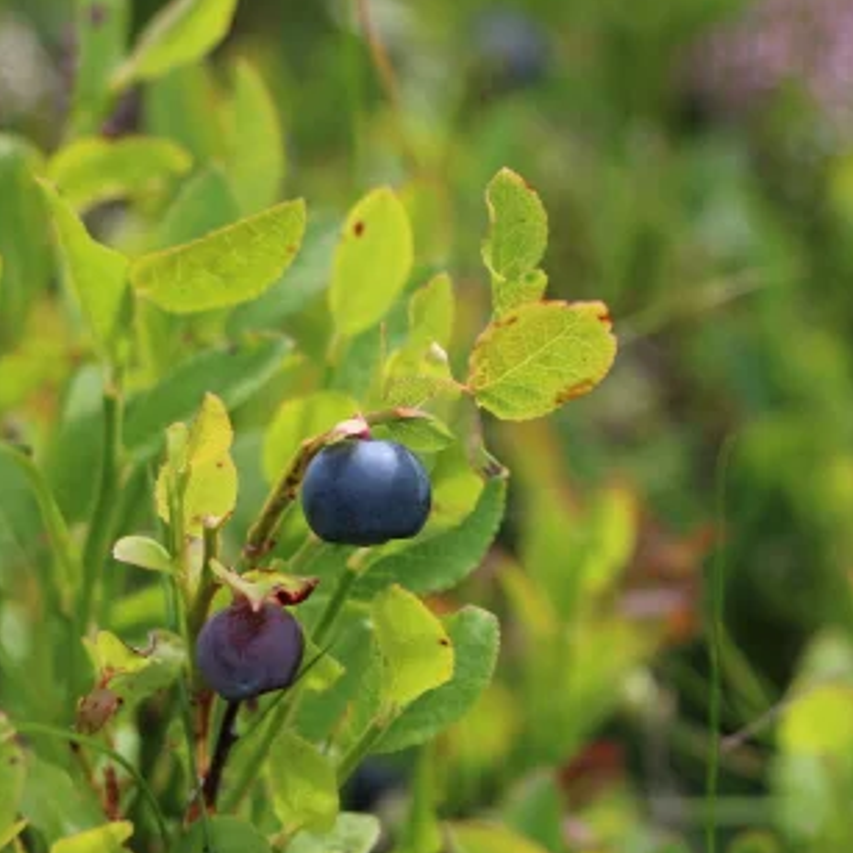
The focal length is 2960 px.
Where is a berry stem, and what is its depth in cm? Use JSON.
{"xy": [220, 757], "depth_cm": 18.4}
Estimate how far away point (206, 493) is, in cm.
17.4
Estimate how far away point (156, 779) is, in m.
0.20
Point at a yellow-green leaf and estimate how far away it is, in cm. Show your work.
Pixel: (223, 262)
Edge pixels: (143, 295), (301, 229)
Size in pixels = √((301 - 143)² + (295 - 229)²) = 171 px
Actual size ≈ 1.1 cm
Distance = focal length × actual size / size in pixels = 2960 × 1.1 / 171 = 19.0 cm
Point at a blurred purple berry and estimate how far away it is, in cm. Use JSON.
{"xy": [248, 651], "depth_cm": 17.1}
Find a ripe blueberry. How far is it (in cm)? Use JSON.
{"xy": [365, 493], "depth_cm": 16.9}
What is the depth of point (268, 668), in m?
0.17
